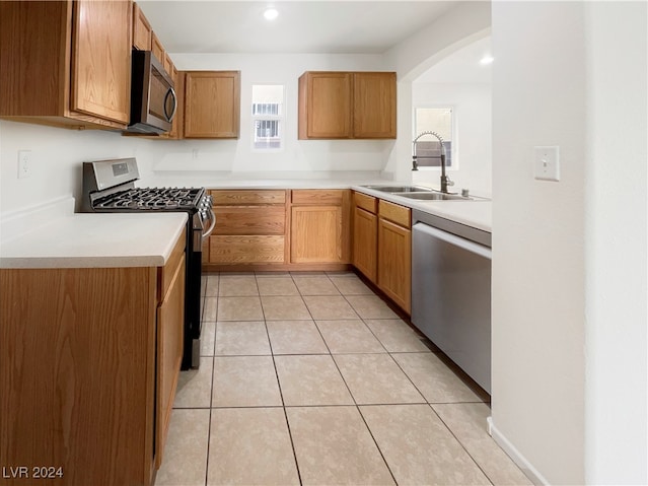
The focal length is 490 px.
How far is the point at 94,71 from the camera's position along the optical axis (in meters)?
1.88

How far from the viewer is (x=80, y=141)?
2.69m

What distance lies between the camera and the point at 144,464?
4.75ft

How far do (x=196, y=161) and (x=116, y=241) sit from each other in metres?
3.81

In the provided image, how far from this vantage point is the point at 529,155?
5.32 feet

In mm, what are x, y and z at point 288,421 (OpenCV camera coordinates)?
(-147, 741, 2021)

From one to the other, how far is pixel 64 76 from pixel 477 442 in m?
1.98

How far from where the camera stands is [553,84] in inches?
58.7

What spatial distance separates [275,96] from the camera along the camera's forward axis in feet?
17.8

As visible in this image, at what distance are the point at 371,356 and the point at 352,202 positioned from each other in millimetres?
2261

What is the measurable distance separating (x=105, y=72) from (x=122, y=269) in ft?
3.48

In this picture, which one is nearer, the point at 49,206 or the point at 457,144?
the point at 49,206

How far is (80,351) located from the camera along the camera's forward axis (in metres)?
1.42

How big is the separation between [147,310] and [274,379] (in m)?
1.12

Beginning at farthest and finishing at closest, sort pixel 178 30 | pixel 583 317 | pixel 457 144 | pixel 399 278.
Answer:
pixel 457 144 → pixel 178 30 → pixel 399 278 → pixel 583 317

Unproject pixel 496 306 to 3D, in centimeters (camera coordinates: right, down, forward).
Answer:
(66, 25, 187)

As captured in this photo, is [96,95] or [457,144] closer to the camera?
[96,95]

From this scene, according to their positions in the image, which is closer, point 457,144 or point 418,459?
point 418,459

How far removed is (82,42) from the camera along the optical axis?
5.66ft

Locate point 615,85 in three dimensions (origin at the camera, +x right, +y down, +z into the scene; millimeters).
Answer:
(804, -434, 1346)

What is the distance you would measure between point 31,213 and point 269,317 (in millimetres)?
1783

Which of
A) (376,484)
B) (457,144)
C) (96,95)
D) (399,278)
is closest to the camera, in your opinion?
(376,484)

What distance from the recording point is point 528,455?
1.67 m
